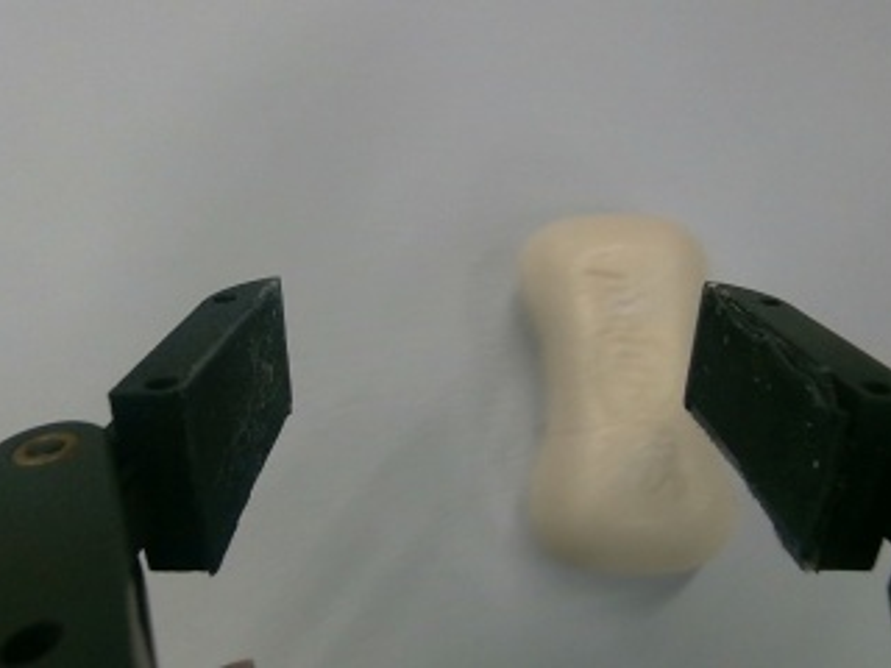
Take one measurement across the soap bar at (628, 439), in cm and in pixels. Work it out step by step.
Real size ≈ 9.4 cm
Endpoints: (623, 214), (632, 576)
Size in pixels = √((632 - 623)² + (576 - 214)²) = 362 px
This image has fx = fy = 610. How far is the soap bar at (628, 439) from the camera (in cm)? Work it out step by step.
Depth = focal length × real size / size in pixels = 610 × 9.4 / 362 = 15.8 cm
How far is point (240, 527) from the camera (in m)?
0.172
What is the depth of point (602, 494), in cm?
14.3
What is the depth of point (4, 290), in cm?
19.1
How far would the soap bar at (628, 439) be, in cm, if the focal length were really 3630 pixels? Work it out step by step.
Depth = focal length × real size / size in pixels = 3630 × 9.4 / 362 = 94.3 cm
